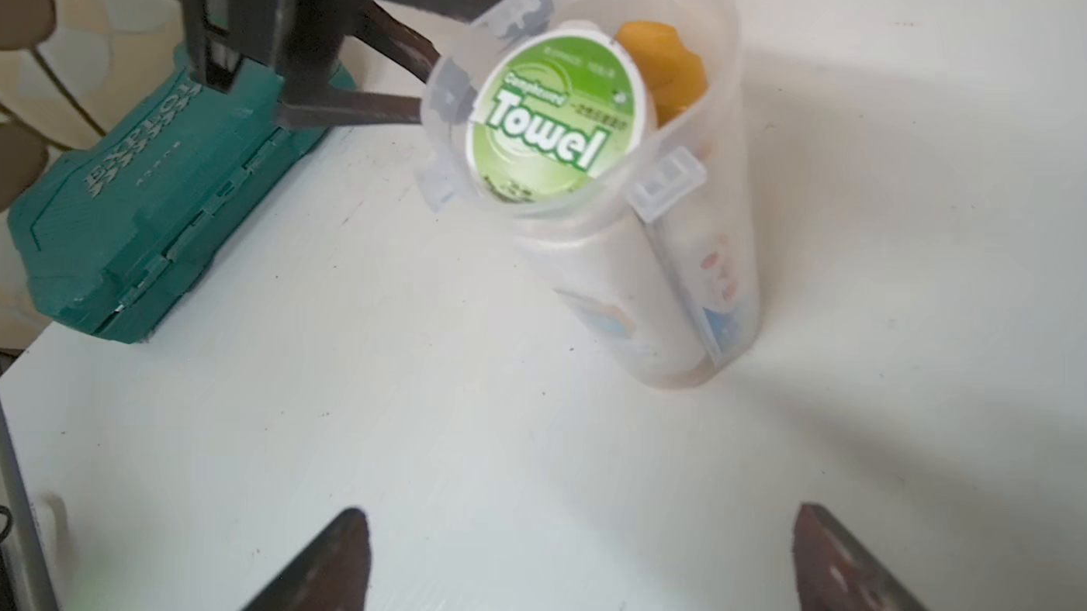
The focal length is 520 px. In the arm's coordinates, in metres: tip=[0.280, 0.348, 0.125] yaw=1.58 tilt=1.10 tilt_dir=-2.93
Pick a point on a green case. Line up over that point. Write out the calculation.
Green case: pixel (120, 226)
Going straight down, the gripper lands at: (690, 582)
Gap right in the image: about -0.348 m
Gap up in the image: about 0.188 m
Image right, in the arm's axes = (cos(yaw), sin(yaw)) = (cos(1.58), sin(1.58)) = (-0.009, 1.000)
Image up, in the arm's axes = (-sin(yaw), cos(yaw)) = (-1.000, -0.009)
Move = gap right * image right + gap up * image up = -0.348 * (-0.009, 1.000) + 0.188 * (-1.000, -0.009) = (-0.185, -0.350) m
Goal = tip + move = (0.280, 0.348) + (-0.185, -0.350) = (0.095, -0.002) m
Length of the move = sqrt((-0.185)^2 + (-0.350)^2) = 0.396 m
Lined up before the move (within 0.02 m)? 0.396 >= 0.02, so no
